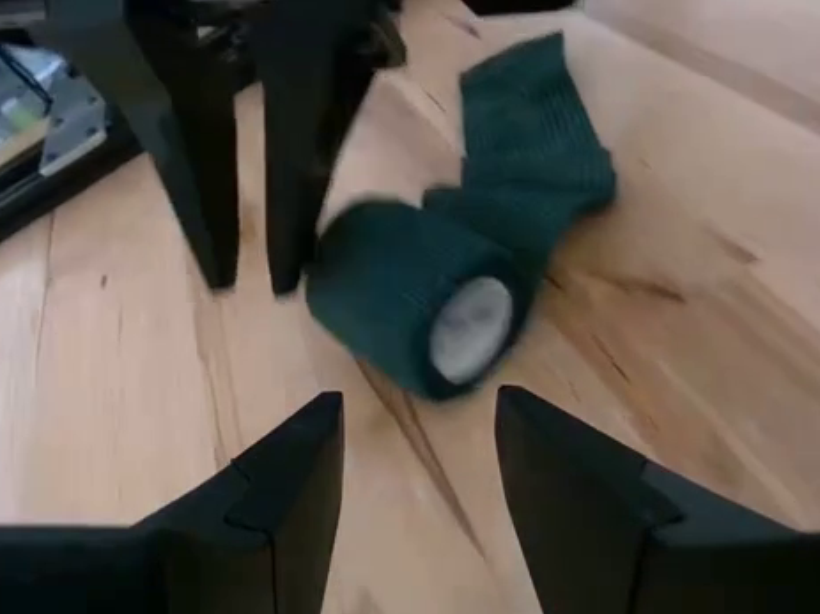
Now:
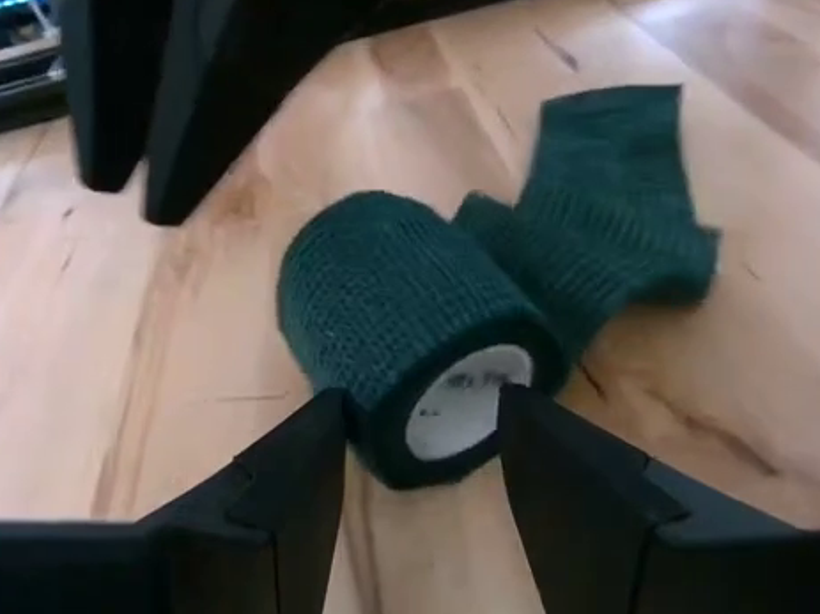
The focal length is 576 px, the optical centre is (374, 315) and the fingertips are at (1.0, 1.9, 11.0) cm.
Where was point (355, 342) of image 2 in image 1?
[373, 315]
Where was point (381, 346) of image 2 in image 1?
[393, 312]
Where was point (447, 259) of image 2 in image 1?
[425, 237]
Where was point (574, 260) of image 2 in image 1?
[518, 203]
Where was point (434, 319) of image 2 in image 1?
[426, 283]
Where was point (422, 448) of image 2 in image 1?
[446, 370]
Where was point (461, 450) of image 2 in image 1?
[476, 366]
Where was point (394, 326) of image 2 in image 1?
[398, 296]
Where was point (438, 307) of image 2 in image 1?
[426, 273]
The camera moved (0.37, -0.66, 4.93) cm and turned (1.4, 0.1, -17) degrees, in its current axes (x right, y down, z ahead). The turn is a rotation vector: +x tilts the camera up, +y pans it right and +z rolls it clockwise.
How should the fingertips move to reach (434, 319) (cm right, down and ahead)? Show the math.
In image 1: (426, 283)
Lens distortion: small
Corrected for the turn = (426, 283) rotated by (-1.4, -0.1, 17) degrees = (430, 313)
Disparity in y = 313 - 319 = -6 px, too small to triangulate
Estimated depth: about 10.9 cm
Right of the camera = (x - centre x) * depth / focal length = (434 - 374) * 10.9 / 576 = 1.1 cm
Down from the camera = (y - centre y) * depth / focal length = (319 - 315) * 10.9 / 576 = 0.1 cm
From the fingertips = (right, down, depth) - fingertips = (1.1, 0.1, 10.9) - (1.0, 1.9, 11.0) = (0.1, -1.8, -0.1) cm
Between the fingers? maybe
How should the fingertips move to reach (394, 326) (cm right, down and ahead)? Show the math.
In image 1: (398, 296)
Lens distortion: small
Corrected for the turn = (398, 296) rotated by (-1.4, -0.1, 17) degrees = (399, 318)
Disparity in y = 318 - 326 = -8 px, too small to triangulate
Estimated depth: about 11.1 cm
Right of the camera = (x - centre x) * depth / focal length = (394 - 374) * 11.1 / 576 = 0.4 cm
Down from the camera = (y - centre y) * depth / focal length = (326 - 315) * 11.1 / 576 = 0.2 cm
From the fingertips = (right, down, depth) - fingertips = (0.4, 0.2, 11.1) - (1.0, 1.9, 11.0) = (-0.6, -1.7, 0.1) cm
Between the fingers? maybe
